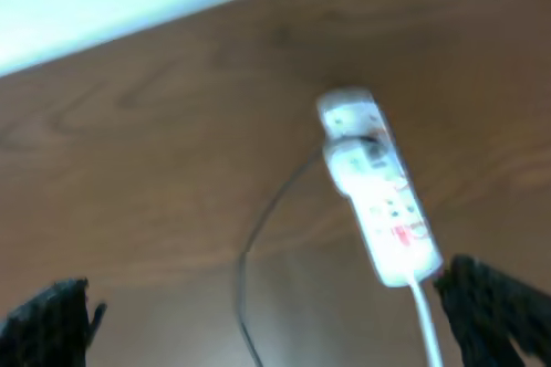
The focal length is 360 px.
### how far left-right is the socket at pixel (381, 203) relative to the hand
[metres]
I'd say 0.139 metres right.

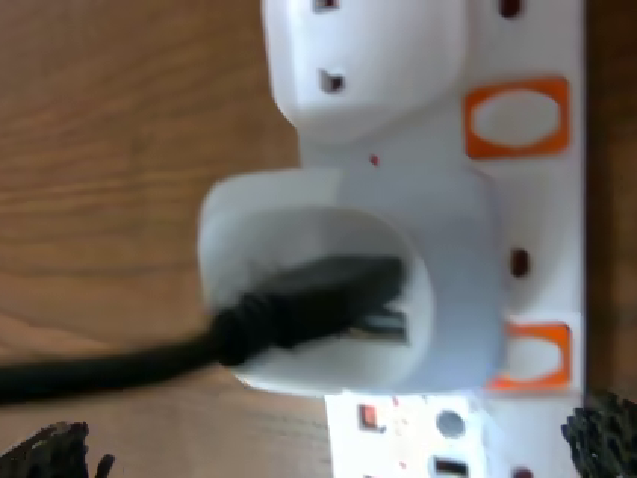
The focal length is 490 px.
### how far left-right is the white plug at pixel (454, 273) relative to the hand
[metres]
I'd say 0.025 metres right.

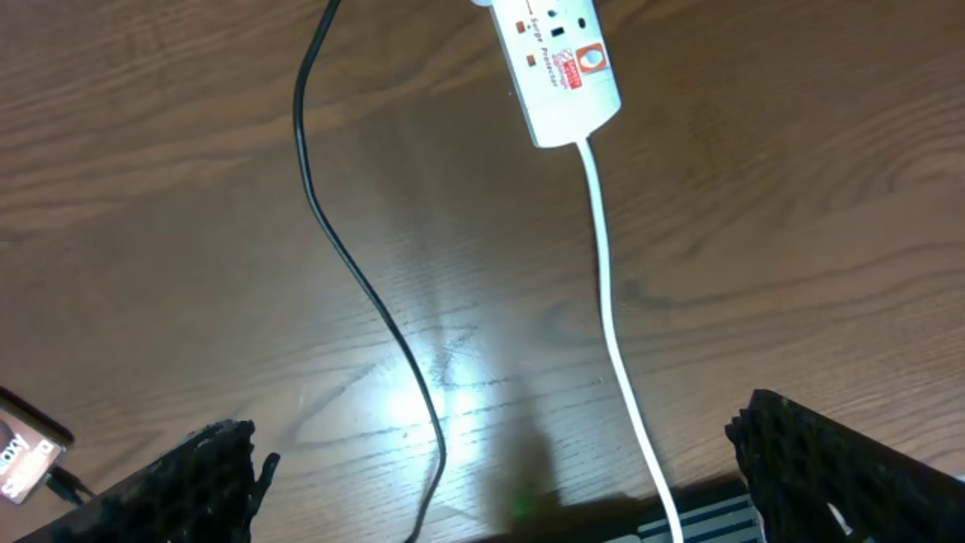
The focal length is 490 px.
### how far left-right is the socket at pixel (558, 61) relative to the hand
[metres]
I'd say 0.052 metres right.

